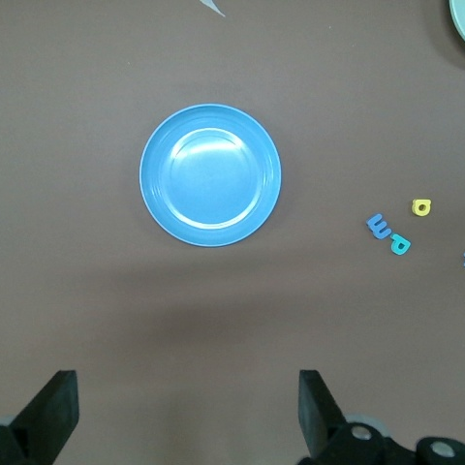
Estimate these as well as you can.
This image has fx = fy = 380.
> Work out how far the gripper fingertips are from the blue plate at <211, 169>. (Unit: millimeters) Leave out the unit.
407
